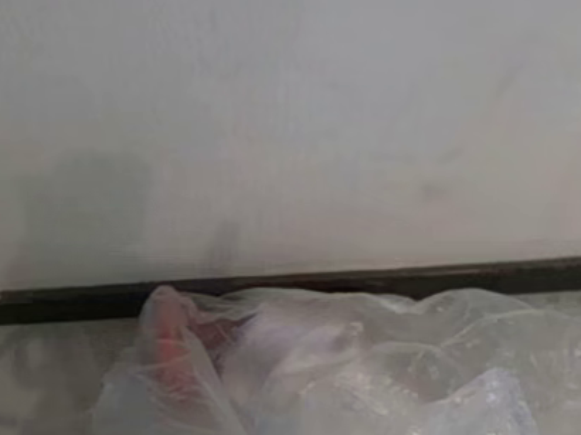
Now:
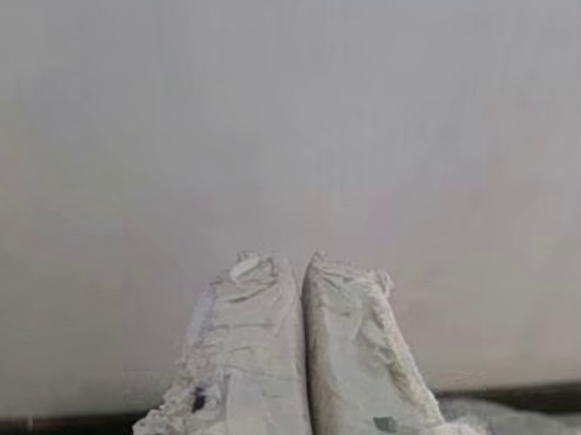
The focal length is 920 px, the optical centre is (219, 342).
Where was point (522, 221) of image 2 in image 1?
[558, 93]
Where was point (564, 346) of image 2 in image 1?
out of view
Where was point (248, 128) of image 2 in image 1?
out of view
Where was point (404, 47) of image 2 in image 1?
out of view
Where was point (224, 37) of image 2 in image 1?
out of view
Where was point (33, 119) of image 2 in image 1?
out of view
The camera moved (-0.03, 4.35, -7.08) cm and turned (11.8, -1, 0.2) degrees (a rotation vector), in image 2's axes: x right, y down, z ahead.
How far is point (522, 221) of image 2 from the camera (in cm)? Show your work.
Match in image 1: (558, 93)
Lens distortion: small
Corrected for the turn = (558, 93) rotated by (-11.8, 1, -0.2) degrees = (564, 286)
Parallax in y = 286 - 221 = 65 px
Pixels from centre = 286 - 342 = -56 px
Depth = (focal length * move down - pixels from centre * move ahead) / parallax = (920 * 4.35 - (-56) * (-7.08)) / 65 = (4002 - 396.48) / 65 = 3605.52 / 65 = 55.5 cm
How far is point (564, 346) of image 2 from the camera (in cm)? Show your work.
Match in image 1: out of view, so can't triangulate
Depth: about 70.3 cm
